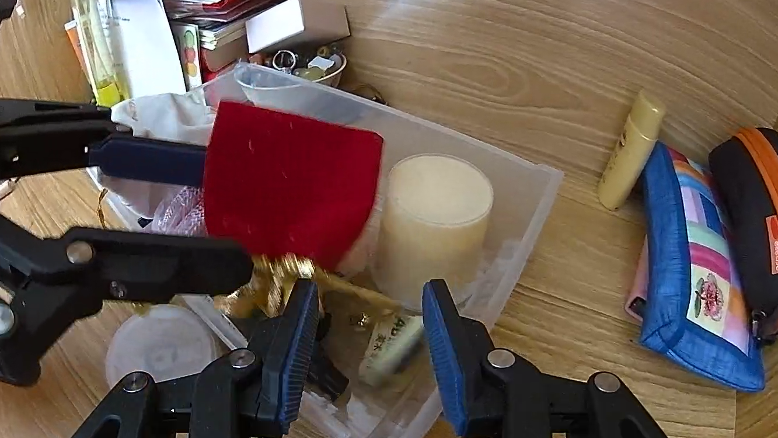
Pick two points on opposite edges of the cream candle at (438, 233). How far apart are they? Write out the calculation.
Actual size ≈ 5.1 cm
Edge pixels: (380, 224), (483, 241)
Size in pixels = √((483 - 380)² + (241 - 224)²) = 104 px
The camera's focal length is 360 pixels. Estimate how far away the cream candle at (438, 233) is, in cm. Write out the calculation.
Distance = focal length · actual size / size in pixels = 360 · 5.1 / 104 = 17.7 cm
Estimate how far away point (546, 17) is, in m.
0.240
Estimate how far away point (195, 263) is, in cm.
8.8
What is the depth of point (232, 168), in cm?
13.6
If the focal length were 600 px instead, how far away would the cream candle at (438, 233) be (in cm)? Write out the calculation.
Distance = focal length · actual size / size in pixels = 600 · 5.1 / 104 = 29.4 cm
